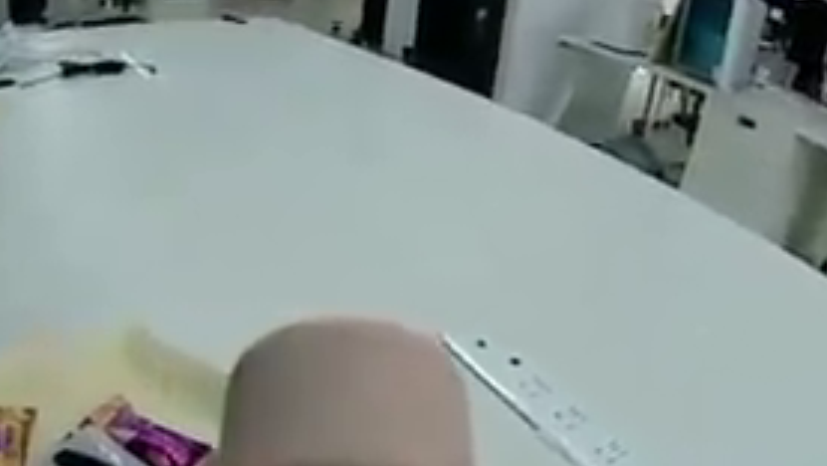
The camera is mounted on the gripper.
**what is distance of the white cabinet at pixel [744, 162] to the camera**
1949 mm

